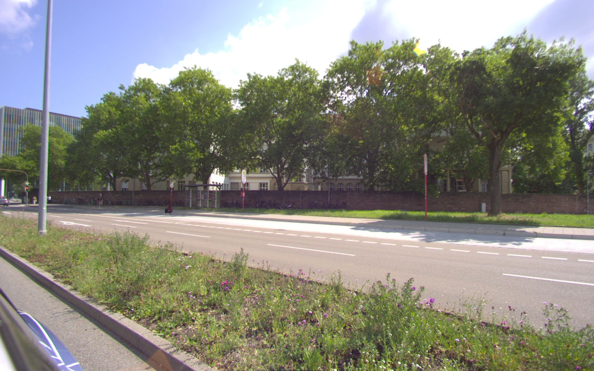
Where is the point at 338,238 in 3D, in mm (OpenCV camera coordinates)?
(1769, 2033, 11882)

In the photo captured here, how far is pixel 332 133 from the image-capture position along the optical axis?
1327 inches

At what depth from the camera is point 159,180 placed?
5596 cm

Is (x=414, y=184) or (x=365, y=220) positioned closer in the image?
(x=365, y=220)

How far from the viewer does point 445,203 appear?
115 feet

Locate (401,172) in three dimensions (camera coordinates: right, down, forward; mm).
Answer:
(11364, -1178, 32283)

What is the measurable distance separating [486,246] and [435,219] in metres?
6.93

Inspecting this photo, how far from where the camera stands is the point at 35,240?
848 centimetres

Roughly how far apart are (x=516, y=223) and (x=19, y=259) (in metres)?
17.9

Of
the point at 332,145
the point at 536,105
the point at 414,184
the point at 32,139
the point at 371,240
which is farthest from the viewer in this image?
the point at 32,139

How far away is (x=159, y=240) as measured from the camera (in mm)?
10224

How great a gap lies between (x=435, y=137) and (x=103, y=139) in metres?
41.3

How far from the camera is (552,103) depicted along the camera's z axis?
1511 cm

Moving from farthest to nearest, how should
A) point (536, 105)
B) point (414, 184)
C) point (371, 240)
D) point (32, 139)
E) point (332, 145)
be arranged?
point (32, 139) → point (414, 184) → point (332, 145) → point (536, 105) → point (371, 240)

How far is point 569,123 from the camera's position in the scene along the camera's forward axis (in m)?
16.5

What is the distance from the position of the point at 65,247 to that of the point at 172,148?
28667 mm

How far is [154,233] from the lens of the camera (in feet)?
41.1

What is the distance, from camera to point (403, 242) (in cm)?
1103

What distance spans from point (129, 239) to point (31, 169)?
63.3 meters

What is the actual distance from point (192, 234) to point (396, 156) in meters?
26.0

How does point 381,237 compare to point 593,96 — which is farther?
point 593,96

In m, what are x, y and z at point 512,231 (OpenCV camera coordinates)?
(8.64, 1.78, 12.10)
